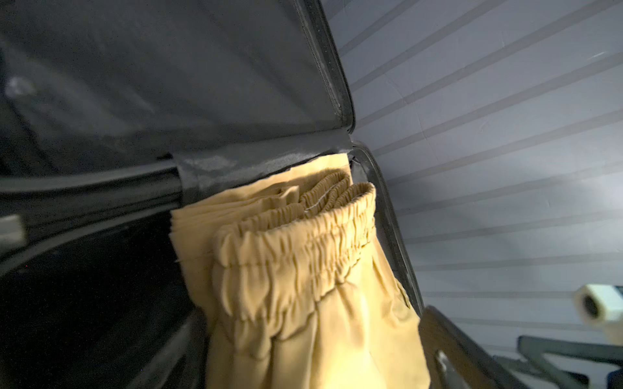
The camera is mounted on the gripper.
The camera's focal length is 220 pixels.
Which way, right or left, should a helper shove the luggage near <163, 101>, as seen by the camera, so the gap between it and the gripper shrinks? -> right
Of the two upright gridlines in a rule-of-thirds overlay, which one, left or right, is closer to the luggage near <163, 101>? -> left
